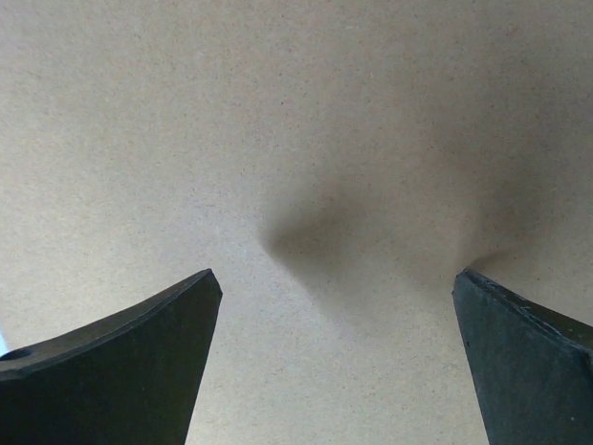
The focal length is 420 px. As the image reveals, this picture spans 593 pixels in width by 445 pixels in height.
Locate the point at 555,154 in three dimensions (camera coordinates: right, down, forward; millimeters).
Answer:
(90, -24, 135)

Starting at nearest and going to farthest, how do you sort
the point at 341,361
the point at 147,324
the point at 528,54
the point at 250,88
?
the point at 147,324, the point at 528,54, the point at 250,88, the point at 341,361

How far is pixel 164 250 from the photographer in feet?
0.602

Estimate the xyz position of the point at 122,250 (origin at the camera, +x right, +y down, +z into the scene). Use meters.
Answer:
(-0.075, 0.012, 0.188)

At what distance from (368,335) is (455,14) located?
0.124 metres

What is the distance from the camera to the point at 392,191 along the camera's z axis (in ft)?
0.497

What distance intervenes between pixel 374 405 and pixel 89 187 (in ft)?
0.509

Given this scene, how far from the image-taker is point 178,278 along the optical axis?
183mm

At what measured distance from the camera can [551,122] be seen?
134mm

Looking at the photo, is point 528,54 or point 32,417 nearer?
point 32,417

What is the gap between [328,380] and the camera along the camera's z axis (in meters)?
0.182

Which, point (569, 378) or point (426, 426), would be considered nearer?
point (569, 378)

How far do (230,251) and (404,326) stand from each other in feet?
0.256

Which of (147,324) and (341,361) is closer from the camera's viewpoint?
(147,324)

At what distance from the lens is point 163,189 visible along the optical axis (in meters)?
0.178

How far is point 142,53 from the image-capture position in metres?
0.164

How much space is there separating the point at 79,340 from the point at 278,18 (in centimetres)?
12.0

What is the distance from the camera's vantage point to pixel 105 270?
0.190m

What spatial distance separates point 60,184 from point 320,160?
116 millimetres

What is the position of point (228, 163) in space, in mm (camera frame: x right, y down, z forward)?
(-26, -23, 166)

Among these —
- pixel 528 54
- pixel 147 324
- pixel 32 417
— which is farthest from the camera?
pixel 528 54

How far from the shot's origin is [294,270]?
17.1 cm

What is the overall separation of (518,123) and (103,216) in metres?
0.171
